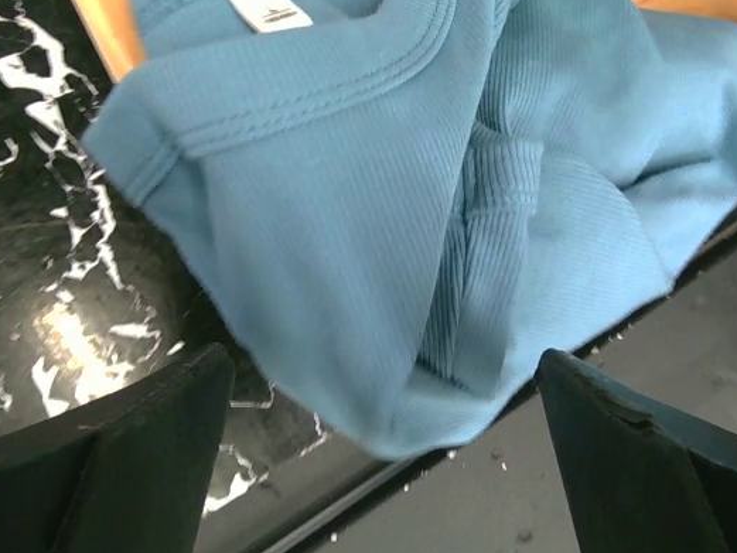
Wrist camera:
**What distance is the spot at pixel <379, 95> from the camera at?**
Around 0.122 m

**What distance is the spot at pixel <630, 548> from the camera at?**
Around 0.097 m

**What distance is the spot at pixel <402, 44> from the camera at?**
Around 0.130 m

